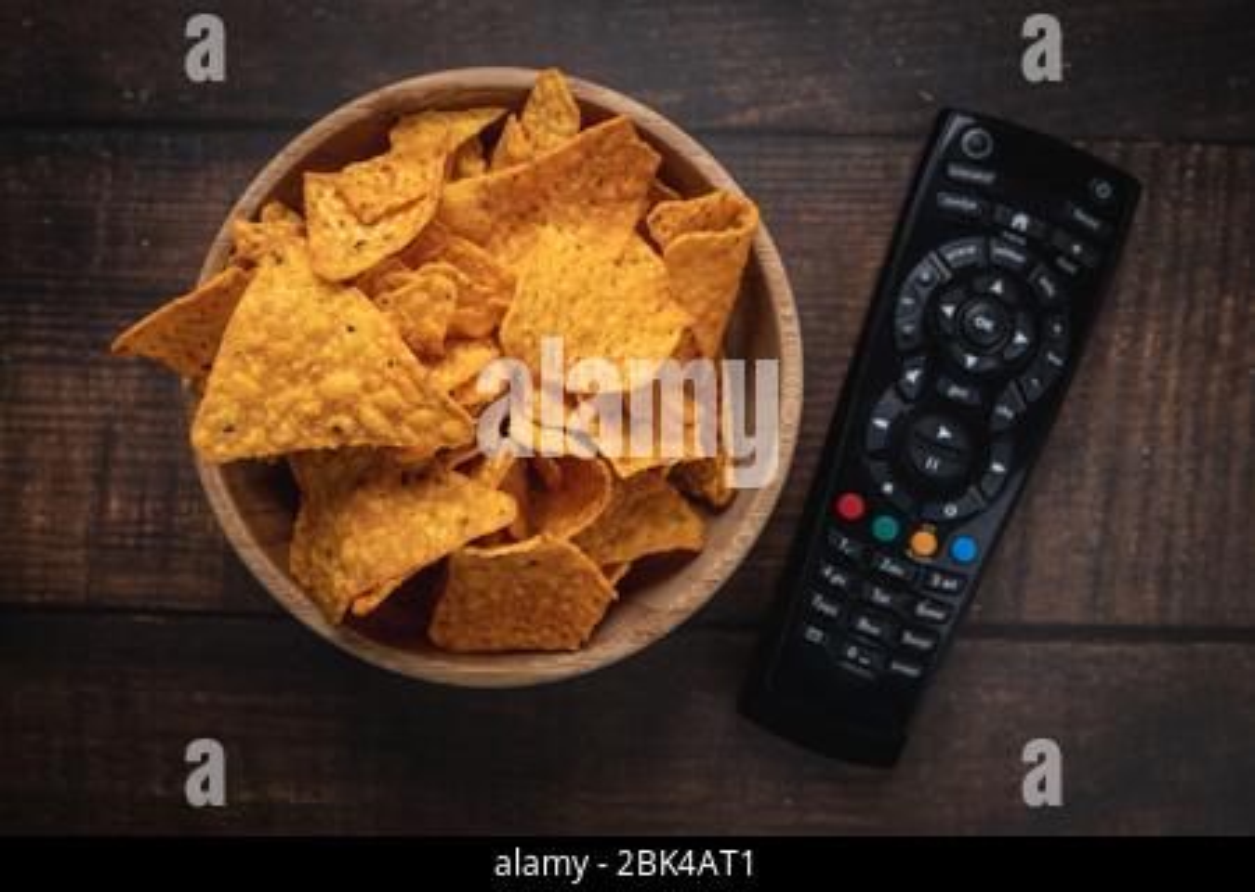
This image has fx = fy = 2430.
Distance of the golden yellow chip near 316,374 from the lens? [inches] The golden yellow chip near 316,374 sits about 26.3 inches away.
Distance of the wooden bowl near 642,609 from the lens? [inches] The wooden bowl near 642,609 sits about 28.1 inches away.
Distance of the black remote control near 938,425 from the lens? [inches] The black remote control near 938,425 sits about 29.8 inches away.
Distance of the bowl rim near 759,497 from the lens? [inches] The bowl rim near 759,497 sits about 27.7 inches away.
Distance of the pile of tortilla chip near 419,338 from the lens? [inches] The pile of tortilla chip near 419,338 sits about 26.6 inches away.
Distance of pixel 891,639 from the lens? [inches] Pixel 891,639 sits about 30.2 inches away.
